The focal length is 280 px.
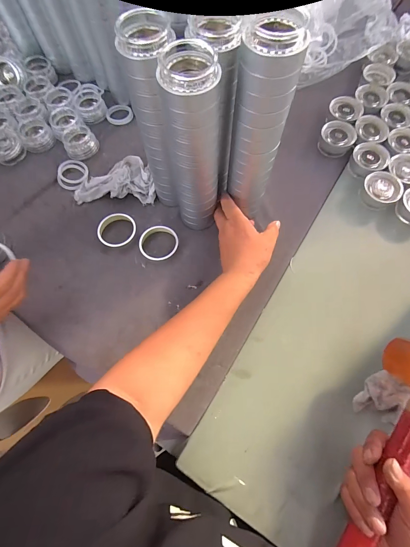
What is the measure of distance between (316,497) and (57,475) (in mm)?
326

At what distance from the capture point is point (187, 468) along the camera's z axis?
14.59 inches

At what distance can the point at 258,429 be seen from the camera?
38.9 centimetres

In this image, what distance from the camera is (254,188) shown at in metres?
0.43

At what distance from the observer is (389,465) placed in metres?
0.29

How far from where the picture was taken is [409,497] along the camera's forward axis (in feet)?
0.94

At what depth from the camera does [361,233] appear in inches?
19.46

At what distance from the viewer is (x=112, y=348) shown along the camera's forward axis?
429 mm

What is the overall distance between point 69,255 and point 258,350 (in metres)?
0.35

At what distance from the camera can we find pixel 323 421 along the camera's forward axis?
1.286 ft

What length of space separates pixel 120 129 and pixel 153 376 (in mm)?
495

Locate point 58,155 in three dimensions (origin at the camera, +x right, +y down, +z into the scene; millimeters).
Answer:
(-292, -236, 556)

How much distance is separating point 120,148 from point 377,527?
679mm

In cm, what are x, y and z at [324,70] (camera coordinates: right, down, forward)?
(25.2, -42.8, 58.5)

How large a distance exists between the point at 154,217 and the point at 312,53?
0.52m

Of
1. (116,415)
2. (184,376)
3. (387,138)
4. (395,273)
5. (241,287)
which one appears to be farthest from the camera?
(387,138)

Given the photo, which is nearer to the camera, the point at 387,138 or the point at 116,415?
the point at 116,415

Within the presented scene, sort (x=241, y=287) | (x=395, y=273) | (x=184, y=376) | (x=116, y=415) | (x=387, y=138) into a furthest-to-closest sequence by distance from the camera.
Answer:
(x=387, y=138) > (x=395, y=273) > (x=241, y=287) > (x=184, y=376) > (x=116, y=415)

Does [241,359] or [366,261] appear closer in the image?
[241,359]

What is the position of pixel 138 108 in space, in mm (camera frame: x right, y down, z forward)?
(-83, -207, 348)

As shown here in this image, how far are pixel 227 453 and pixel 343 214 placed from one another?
434 mm

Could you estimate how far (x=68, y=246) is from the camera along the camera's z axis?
474mm

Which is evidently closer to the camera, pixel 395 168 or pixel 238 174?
pixel 238 174
